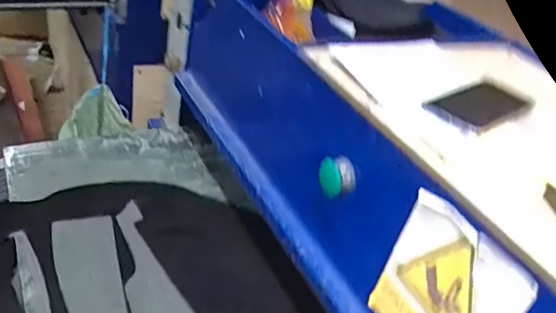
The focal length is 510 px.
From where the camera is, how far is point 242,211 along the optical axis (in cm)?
82.2

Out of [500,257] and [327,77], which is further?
[327,77]

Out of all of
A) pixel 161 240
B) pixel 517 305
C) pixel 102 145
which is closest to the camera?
pixel 517 305

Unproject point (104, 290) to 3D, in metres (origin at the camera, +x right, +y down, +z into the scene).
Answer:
(-0.245, 0.190, 0.717)

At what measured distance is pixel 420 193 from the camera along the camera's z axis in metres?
0.465

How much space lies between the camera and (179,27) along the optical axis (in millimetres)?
1096

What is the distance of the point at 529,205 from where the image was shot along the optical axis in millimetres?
469

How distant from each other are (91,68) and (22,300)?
2190 millimetres

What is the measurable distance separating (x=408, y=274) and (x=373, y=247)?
67mm

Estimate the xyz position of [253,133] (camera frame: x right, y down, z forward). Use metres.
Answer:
(-0.042, -0.040, 0.875)

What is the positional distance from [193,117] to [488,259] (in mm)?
718

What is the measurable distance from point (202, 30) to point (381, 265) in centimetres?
59.1

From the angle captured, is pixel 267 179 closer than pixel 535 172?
No

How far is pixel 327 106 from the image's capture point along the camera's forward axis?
0.644 m

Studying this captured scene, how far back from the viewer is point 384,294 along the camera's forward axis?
0.533m

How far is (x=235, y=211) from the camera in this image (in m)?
0.826

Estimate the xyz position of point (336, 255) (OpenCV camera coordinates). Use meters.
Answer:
(0.071, 0.120, 0.614)

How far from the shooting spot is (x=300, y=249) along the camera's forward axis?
649 millimetres

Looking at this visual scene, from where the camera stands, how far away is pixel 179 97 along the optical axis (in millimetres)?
1068

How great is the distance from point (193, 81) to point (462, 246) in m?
0.677

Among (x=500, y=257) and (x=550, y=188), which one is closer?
(x=500, y=257)

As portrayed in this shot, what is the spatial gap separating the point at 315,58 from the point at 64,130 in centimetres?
115.1

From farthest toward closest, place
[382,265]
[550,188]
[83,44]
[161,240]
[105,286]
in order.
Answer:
[83,44], [161,240], [105,286], [382,265], [550,188]
